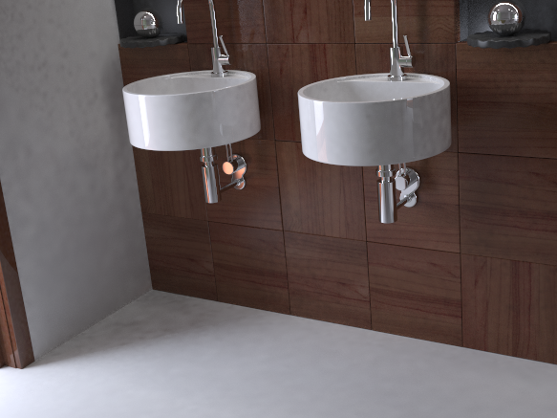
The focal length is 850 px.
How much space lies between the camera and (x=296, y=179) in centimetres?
279

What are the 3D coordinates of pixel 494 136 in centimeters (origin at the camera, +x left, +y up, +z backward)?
(-61, 21, -239)

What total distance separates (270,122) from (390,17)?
1.83ft

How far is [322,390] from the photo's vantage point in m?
2.50

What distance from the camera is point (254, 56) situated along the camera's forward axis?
273cm

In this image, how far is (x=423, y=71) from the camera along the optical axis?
244 cm

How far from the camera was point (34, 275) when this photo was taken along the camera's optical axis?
2.80 meters

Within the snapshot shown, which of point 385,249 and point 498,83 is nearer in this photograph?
point 498,83

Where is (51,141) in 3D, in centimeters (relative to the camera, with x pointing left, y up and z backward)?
(75, 22, -280)

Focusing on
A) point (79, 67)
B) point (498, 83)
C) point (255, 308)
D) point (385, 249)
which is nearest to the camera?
point (498, 83)

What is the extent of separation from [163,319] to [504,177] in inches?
52.3

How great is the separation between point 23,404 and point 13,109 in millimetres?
902

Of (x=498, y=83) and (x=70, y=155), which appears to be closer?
(x=498, y=83)

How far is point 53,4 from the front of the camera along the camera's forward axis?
2751mm

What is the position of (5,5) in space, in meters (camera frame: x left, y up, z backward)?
(0.83, 0.62, -2.59)

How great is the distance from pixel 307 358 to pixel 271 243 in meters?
0.44

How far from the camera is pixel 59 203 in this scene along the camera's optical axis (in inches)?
113

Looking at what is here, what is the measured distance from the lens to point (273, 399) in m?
2.48

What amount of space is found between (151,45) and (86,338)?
3.38 feet

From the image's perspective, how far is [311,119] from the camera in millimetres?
2228

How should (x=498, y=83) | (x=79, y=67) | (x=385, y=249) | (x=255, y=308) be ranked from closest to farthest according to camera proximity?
1. (x=498, y=83)
2. (x=385, y=249)
3. (x=79, y=67)
4. (x=255, y=308)

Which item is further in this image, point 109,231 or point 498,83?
point 109,231

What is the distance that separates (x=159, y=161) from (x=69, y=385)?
2.83ft
